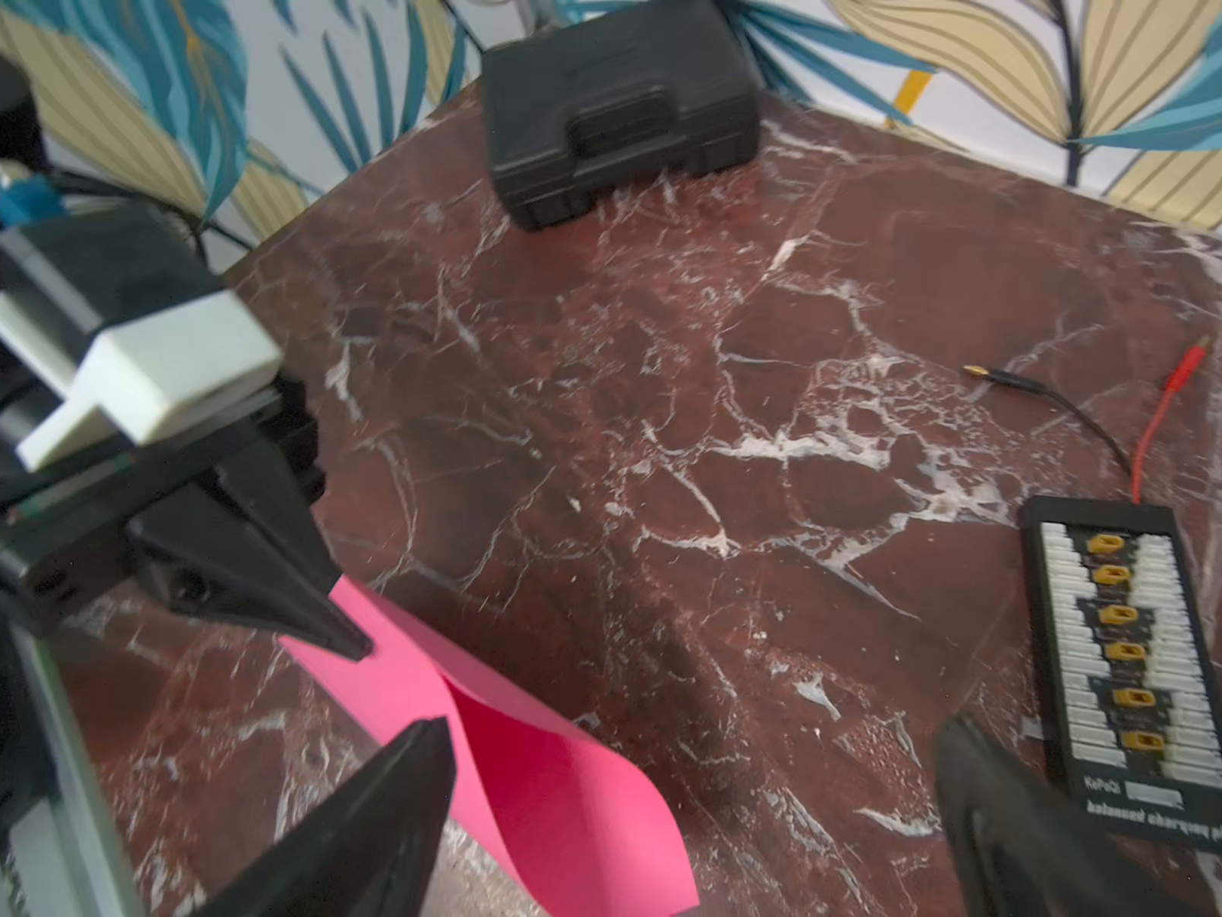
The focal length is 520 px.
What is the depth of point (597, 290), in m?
0.427
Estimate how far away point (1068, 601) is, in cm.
25.7
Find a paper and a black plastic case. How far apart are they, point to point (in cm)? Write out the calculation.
Paper: pixel (566, 813), depth ~ 19.9 cm
Black plastic case: pixel (627, 93), depth ~ 43.4 cm
Difference in the image plane ~ 41.2 cm
Depth difference = 43.4 - 19.9 = 23.5 cm
Total distance = sqrt(difference in the image plane**2 + depth difference**2) = sqrt(41.2**2 + 23.5**2) = 47.4 cm
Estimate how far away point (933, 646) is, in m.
0.274
